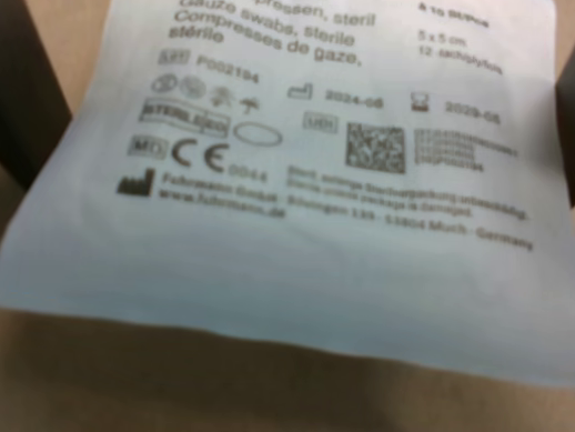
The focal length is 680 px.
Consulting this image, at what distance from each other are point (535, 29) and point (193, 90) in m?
0.059

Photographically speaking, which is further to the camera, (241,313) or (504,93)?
(504,93)

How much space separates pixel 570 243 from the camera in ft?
0.306

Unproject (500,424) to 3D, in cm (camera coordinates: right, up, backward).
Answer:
(3.2, -3.2, -10.7)

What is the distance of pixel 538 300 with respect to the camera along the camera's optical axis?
0.087 meters

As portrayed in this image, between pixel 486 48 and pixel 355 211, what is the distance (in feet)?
0.130

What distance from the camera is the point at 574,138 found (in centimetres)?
10.4

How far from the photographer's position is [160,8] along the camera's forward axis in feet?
0.340

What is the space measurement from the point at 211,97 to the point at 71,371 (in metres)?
0.044

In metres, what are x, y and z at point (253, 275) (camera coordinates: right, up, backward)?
(-0.004, -0.007, -0.084)

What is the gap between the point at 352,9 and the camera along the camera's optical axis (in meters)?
0.109

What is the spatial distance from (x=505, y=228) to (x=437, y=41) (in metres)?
0.033

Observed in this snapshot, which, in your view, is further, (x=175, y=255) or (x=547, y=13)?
(x=547, y=13)

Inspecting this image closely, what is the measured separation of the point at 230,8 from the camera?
0.340 feet

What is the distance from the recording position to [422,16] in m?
0.109

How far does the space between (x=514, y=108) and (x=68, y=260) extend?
0.068 metres

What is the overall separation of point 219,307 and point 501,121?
0.164 feet

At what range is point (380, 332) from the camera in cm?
8.5

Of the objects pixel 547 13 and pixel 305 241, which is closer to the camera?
pixel 305 241

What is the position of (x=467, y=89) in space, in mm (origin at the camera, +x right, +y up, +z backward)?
(27, 19, -103)

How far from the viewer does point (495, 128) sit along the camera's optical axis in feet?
0.329
